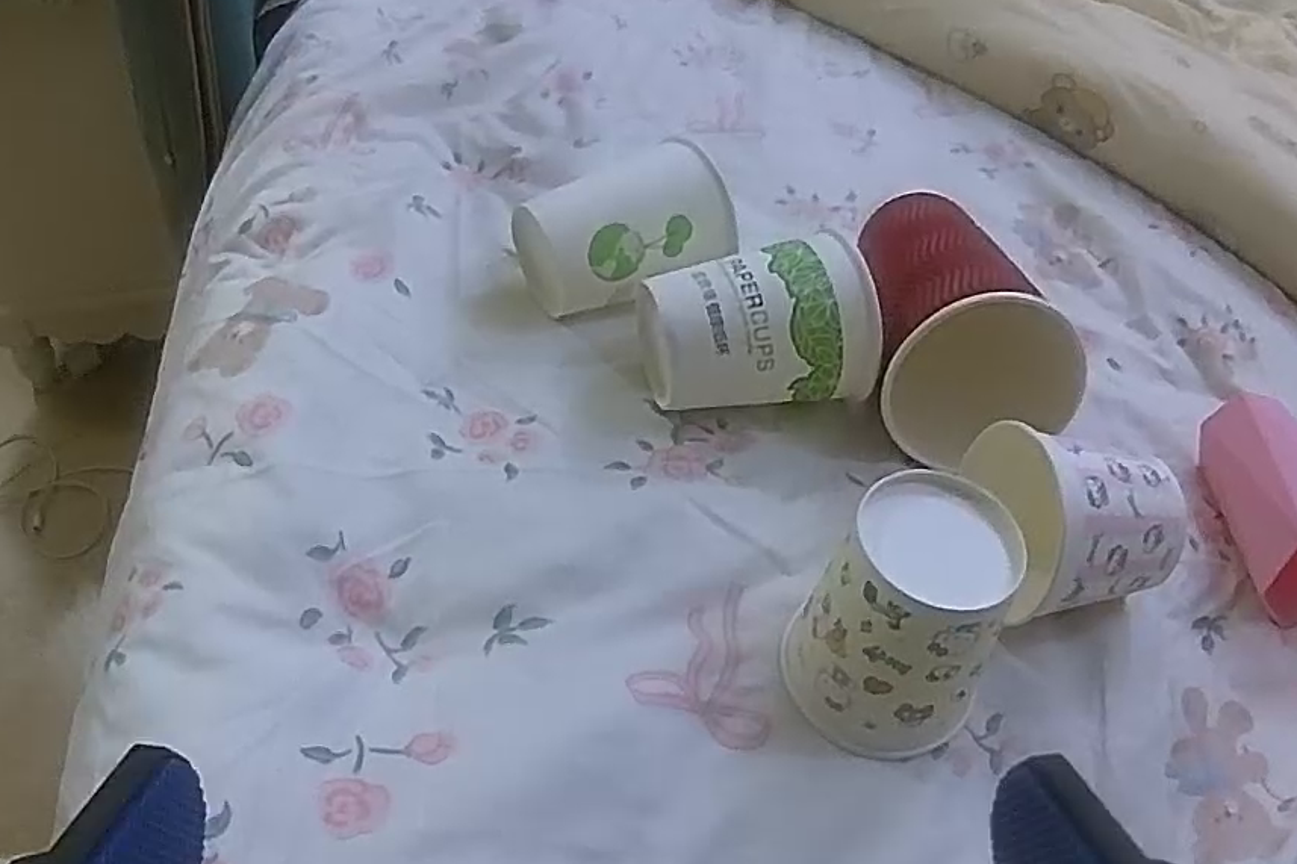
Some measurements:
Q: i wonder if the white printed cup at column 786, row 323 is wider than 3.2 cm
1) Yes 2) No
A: 1)
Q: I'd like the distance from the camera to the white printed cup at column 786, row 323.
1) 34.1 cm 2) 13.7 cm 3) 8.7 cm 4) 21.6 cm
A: 1)
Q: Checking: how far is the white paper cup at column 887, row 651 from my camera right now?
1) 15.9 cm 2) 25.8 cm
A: 2)
